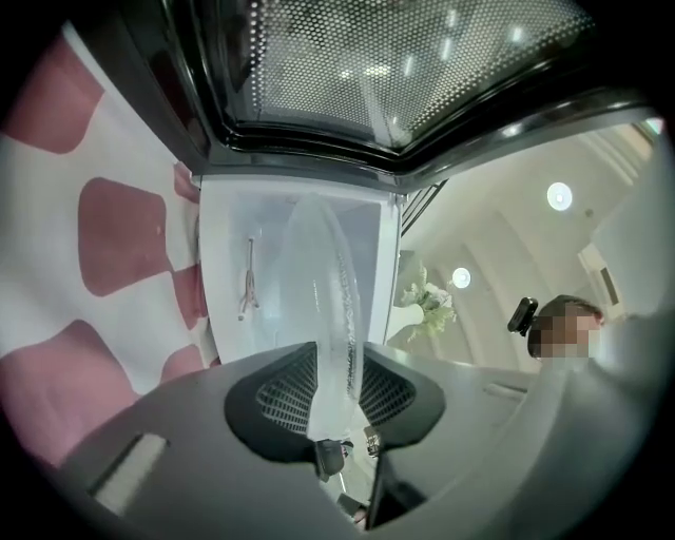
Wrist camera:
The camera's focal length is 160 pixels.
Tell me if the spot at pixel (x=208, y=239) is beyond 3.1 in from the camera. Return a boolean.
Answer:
true
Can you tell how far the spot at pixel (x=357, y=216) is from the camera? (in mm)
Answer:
around 209 mm
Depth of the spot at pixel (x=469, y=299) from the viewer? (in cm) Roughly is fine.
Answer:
around 334 cm
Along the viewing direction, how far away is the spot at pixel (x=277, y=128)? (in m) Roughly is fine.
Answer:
around 0.09 m
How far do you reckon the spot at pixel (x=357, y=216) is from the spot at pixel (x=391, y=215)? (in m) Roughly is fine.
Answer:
around 0.05 m
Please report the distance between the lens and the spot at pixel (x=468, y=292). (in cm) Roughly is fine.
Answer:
around 337 cm
